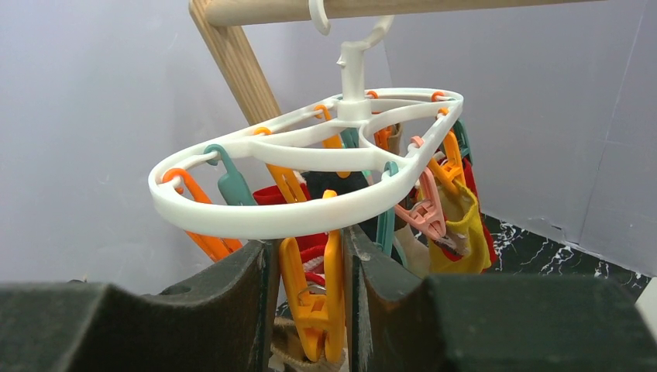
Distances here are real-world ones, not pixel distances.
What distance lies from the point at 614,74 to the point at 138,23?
642 millimetres

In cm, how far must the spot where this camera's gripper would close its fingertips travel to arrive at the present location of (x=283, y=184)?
7.6

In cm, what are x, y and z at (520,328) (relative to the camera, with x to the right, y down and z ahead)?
(1.8, 1.3, 3.1)

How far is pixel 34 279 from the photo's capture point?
0.457 meters

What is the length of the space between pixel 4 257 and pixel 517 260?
82.1 centimetres

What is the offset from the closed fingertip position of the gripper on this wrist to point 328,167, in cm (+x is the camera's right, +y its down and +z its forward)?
(0.8, -2.9, 2.6)

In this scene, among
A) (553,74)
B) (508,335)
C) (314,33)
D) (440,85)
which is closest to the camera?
(508,335)

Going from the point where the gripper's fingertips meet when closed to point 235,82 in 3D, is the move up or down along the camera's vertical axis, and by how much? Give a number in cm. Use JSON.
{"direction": "up", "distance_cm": 15.3}

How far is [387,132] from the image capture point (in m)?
0.246

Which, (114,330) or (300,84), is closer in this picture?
(114,330)

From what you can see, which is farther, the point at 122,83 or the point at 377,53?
the point at 377,53

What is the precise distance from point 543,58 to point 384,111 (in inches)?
16.32

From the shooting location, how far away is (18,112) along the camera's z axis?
396mm

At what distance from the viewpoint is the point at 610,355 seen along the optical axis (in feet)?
0.096

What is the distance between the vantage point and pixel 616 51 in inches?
17.15

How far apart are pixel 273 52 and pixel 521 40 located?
1.300 feet

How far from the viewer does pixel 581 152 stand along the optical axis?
53.7 cm

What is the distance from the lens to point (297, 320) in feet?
0.471

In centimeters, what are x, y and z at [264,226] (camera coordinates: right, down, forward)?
(-2.2, 1.3, 11.7)

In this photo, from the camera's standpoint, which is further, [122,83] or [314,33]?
[314,33]

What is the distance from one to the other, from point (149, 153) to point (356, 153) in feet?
1.420

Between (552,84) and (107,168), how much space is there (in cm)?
67.5

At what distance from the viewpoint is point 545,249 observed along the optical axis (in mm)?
648

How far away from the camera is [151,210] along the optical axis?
525 mm

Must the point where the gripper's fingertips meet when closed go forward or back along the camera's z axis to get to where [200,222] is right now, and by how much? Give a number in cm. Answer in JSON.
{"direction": "back", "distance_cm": 2.8}

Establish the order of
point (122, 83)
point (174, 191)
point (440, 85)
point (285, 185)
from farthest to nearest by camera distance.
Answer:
1. point (440, 85)
2. point (122, 83)
3. point (285, 185)
4. point (174, 191)

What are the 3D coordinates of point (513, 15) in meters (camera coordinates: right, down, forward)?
(0.279, -0.263, 0.503)
